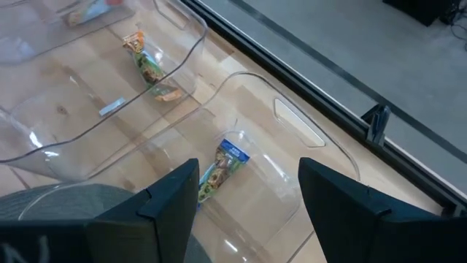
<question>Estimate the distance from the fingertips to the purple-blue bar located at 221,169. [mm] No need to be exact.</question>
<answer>Approximately 191 mm.</answer>
